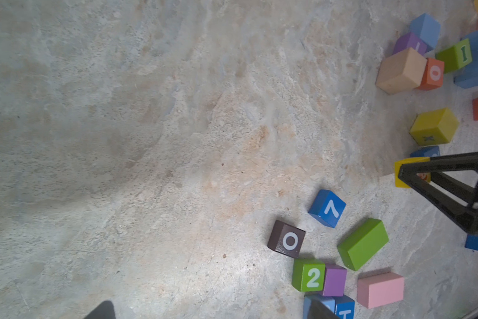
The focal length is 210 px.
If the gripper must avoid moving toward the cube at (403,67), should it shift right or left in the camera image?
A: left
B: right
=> A: left
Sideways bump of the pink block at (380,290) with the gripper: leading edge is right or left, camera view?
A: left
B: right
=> B: right
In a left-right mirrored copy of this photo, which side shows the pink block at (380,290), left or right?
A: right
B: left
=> B: left
